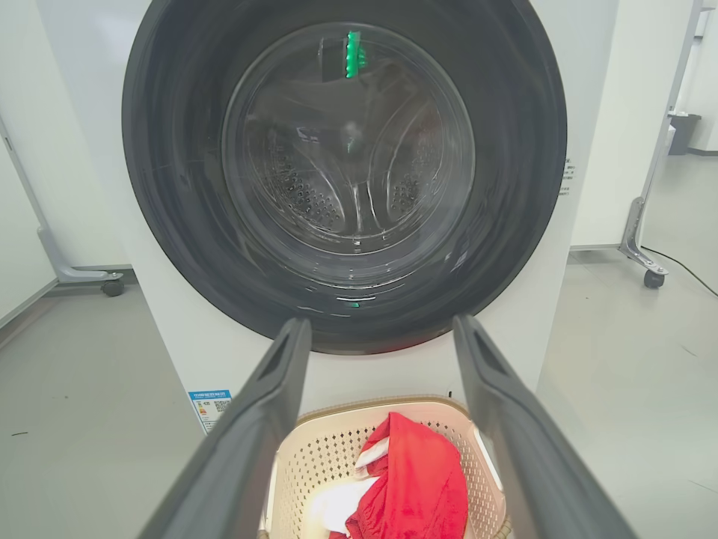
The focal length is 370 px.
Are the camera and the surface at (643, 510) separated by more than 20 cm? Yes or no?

yes

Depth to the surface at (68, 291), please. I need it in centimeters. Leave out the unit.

109.3

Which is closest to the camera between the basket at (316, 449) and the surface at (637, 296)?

basket at (316, 449)

